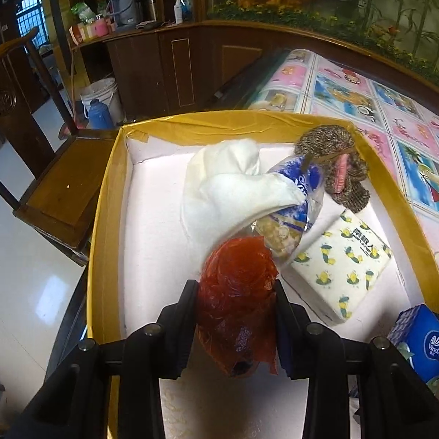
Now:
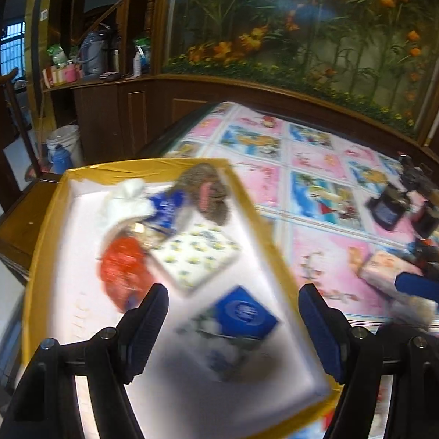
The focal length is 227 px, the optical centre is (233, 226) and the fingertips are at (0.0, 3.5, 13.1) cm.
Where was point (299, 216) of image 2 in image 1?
[418, 202]
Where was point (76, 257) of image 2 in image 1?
[149, 251]
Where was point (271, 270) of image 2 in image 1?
[417, 281]
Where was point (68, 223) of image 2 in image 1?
[131, 201]
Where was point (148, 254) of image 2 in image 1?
[287, 268]
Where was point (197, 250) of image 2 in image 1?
[353, 261]
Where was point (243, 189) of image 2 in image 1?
[384, 167]
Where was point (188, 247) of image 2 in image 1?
[341, 257]
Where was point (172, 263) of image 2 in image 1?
[326, 284]
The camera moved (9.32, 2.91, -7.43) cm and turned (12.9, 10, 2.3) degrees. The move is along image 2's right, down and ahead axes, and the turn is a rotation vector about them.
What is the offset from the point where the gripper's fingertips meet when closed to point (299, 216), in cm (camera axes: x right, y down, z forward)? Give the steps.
Same point in image 1: (418, 202)
Lens distortion: too large to triangulate
Depth ≈ 32.3 cm
Right of the camera ≈ 9.6 cm
Down from the camera ≈ -1.5 cm
Offset = (right, down, depth) - fingertips = (9.6, -1.5, 32.3) - (0.0, 3.5, 13.1) = (9.6, -5.0, 19.2) cm
Between the fingers? no
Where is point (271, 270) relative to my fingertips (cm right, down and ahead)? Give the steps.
Same point in image 1: (417, 281)
Lens distortion: too large to triangulate
Depth ≈ 22.9 cm
Right of the camera = (x - centre x) × depth / focal length = (271 - 233) × 22.9 / 227 = 3.8 cm
Down from the camera = (y - centre y) × depth / focal length = (270 - 226) × 22.9 / 227 = 4.4 cm
Offset = (right, down, depth) - fingertips = (3.8, 4.4, 22.9) - (0.0, 3.5, 13.1) = (3.8, 0.9, 9.8) cm
Between the fingers? no
